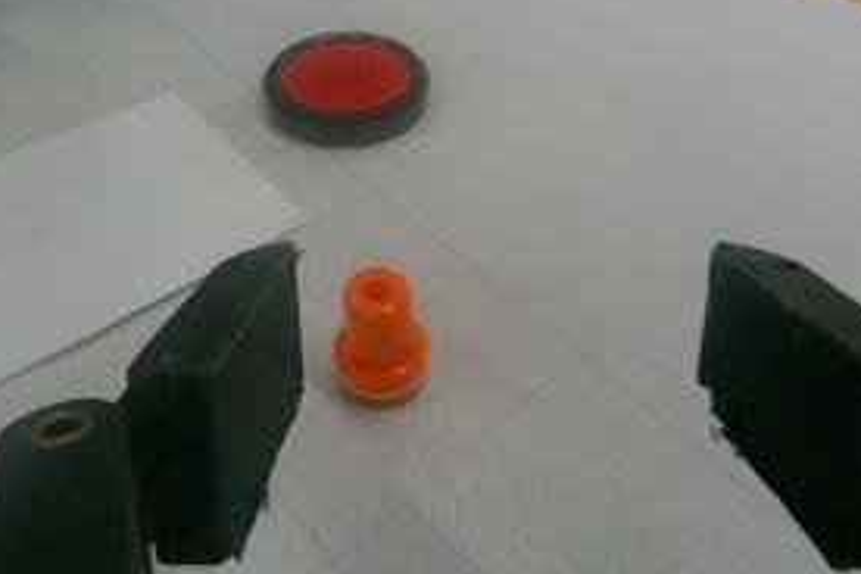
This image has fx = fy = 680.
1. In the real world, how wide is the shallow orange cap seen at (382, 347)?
2.4 cm
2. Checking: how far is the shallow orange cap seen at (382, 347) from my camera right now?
17.6 cm
